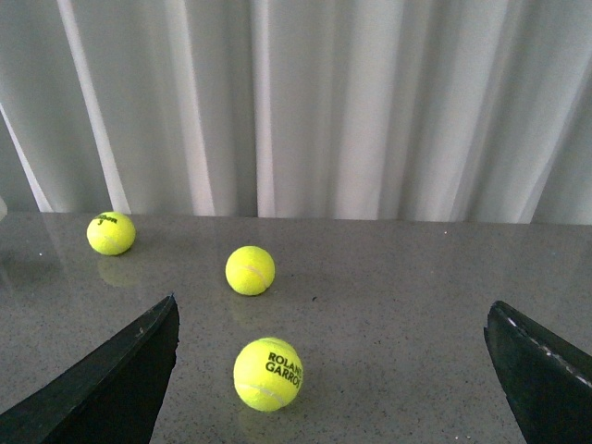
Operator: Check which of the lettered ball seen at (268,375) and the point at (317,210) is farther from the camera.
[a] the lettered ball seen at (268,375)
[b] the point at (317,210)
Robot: [b] the point at (317,210)
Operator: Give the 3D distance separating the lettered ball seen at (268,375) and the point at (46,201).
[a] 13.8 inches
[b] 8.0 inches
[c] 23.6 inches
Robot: [c] 23.6 inches
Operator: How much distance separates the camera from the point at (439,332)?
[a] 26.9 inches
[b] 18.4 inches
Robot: [b] 18.4 inches
